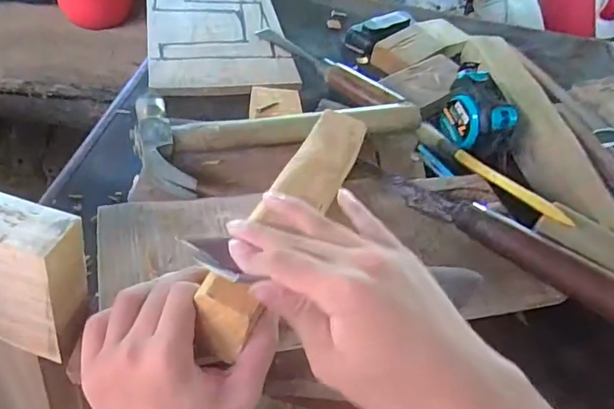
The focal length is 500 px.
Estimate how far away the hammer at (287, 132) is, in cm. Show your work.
Edge pixels: (136, 117), (418, 126)
Actual size parallel to the image plane ≈ 26.4 cm
Size in the image = √((418 - 136)² + (126 - 117)²) = 282 px
Distance = focal length · actual size / size in the image = 500 · 26.4 / 282 = 46.8 cm
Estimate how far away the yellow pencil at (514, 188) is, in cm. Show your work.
Edge pixels: (454, 153), (574, 225)
Actual size parallel to the image plane ≈ 12.3 cm
Size in the image = √((574 - 454)² + (225 - 153)²) = 140 px
Distance = focal length · actual size / size in the image = 500 · 12.3 / 140 = 43.9 cm
